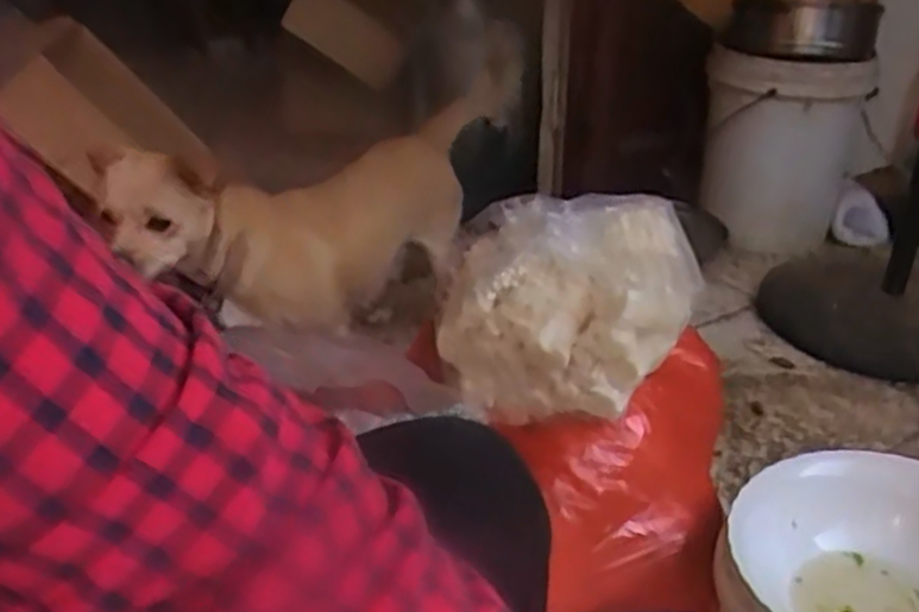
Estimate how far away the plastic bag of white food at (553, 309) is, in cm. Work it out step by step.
Edge pixels: (441, 307), (694, 307)
Real size ≈ 21.8 cm
Apparent size = 694 - 441 = 253 px
Focal length ≈ 870 px
Distance from the camera = focal length · real size / apparent size = 870 · 21.8 / 253 = 75.0 cm
